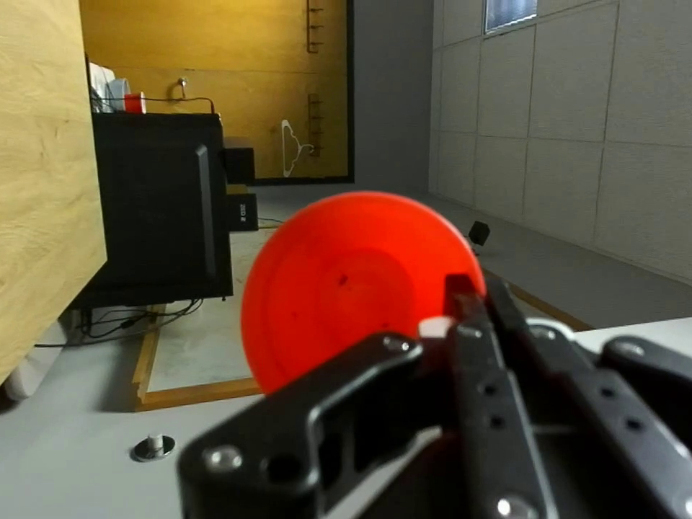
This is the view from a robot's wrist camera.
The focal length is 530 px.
How far away from the viewer does the surface at <68, 352> sit? Give it in meters. Just the number.
Answer: 1.41
Which is the more distant of the surface at <476, 107> and the surface at <32, 378>?
Answer: surface at <476, 107>
How far back from the lens is the surface at <153, 85>? Give it in meters. Just the number.
Answer: 3.44
Guess how far the surface at <163, 424> is from the lens. Give it in meters. Just the number.
Answer: 1.11
Is the surface at <106, 27> more than 1 metre from where the picture was taken? Write 1 for yes and 0 for no.
Answer: 1
